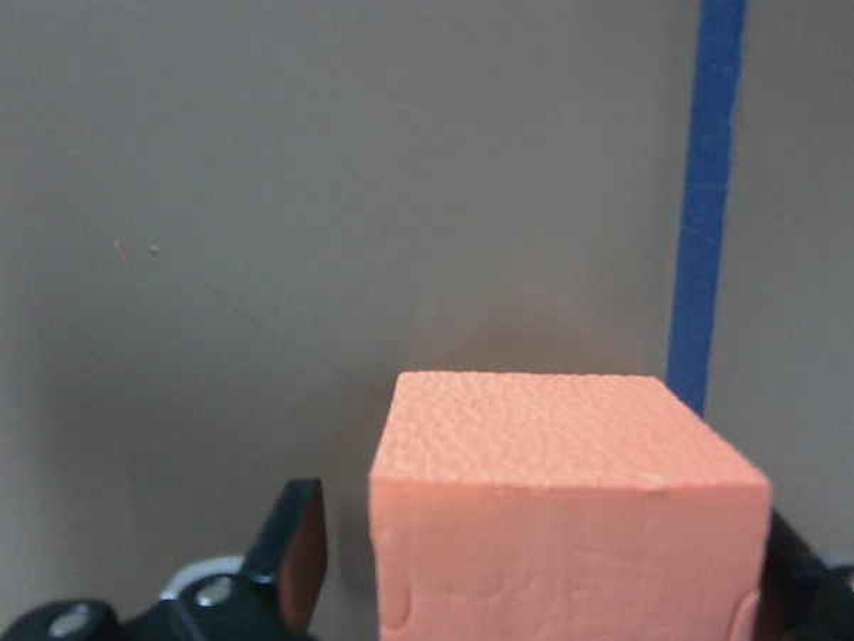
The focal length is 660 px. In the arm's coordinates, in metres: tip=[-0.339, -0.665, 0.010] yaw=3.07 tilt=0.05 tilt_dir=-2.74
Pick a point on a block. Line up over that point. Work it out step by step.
Block: pixel (569, 525)
Going straight down, the gripper lands at: (514, 498)
Offset right in the image ~ 0.002 m
Offset up in the image ~ 0.022 m (measured parallel to the ground, though from here the point appears below the landing spot)
Image right, in the arm's axes = (cos(yaw), sin(yaw)) = (cos(3.07), sin(3.07)) = (-0.997, 0.072)
Image up, in the arm's axes = (-sin(yaw), cos(yaw)) = (-0.072, -0.997)
Move = offset right * image right + offset up * image up = 0.002 * (-0.997, 0.072) + 0.022 * (-0.072, -0.997) = (-0.004, -0.022) m
Target = tip + move = (-0.339, -0.665) + (-0.004, -0.022) = (-0.343, -0.687) m
Length of the move = sqrt((-0.004)**2 + (-0.022)**2) = 0.022 m
Already lined up (within 0.02 m)? 0.022 >= 0.02, so no
